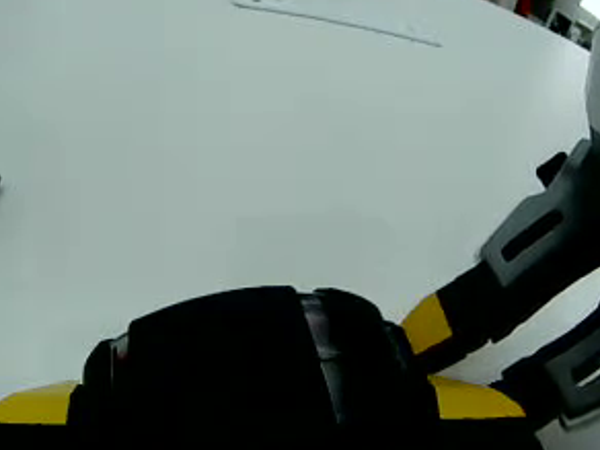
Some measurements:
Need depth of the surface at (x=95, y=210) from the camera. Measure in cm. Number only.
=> 19.3
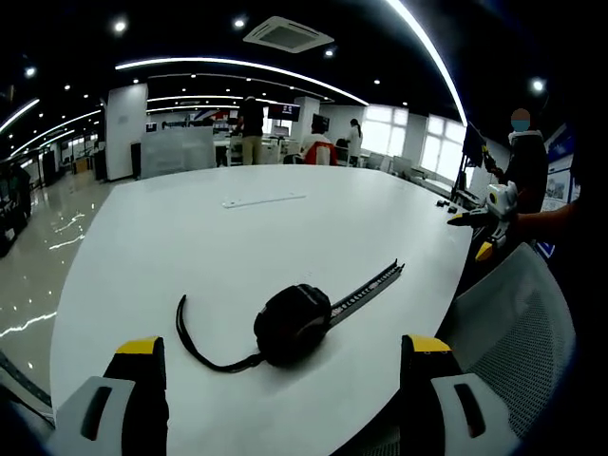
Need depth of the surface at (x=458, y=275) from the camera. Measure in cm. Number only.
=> 38.4
